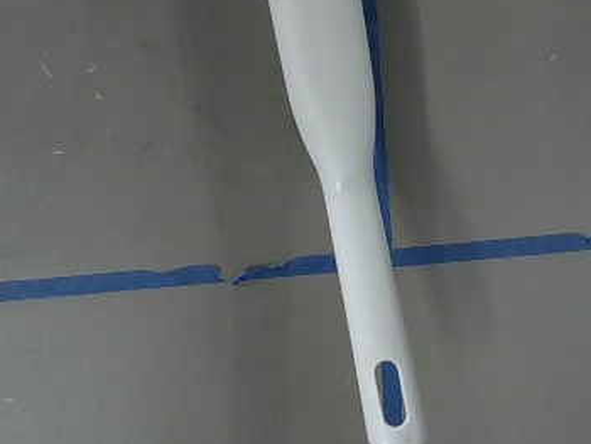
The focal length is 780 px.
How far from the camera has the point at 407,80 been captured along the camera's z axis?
389 mm

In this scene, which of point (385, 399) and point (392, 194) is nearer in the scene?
point (385, 399)

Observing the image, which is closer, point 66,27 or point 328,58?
point 328,58

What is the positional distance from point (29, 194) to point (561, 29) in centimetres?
27.5

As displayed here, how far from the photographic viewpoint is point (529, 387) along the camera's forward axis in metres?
0.415

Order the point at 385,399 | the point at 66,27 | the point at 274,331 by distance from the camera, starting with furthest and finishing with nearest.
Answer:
the point at 274,331, the point at 66,27, the point at 385,399

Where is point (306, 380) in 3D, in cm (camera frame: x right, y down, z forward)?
(0.6, 8.3, 40.9)

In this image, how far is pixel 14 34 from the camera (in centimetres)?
37.8

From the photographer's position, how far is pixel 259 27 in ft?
1.253

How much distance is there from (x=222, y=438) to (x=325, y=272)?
0.339ft

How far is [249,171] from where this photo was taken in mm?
392

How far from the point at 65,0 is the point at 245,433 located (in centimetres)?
23.3

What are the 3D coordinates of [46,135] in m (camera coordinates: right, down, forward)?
(-0.120, -0.042, 0.385)

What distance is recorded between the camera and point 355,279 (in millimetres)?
330

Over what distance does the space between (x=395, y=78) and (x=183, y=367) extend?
182 millimetres

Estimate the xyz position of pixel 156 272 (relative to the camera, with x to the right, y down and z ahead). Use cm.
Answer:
(-7.0, 2.6, 39.7)

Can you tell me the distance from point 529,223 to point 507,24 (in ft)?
0.332

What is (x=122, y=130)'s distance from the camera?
386mm

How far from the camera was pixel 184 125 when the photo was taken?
0.387 m

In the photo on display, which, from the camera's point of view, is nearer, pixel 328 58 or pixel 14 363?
pixel 328 58

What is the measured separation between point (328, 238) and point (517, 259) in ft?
0.327

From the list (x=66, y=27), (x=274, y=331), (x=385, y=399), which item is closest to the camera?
(x=385, y=399)

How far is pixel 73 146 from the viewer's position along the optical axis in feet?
1.268
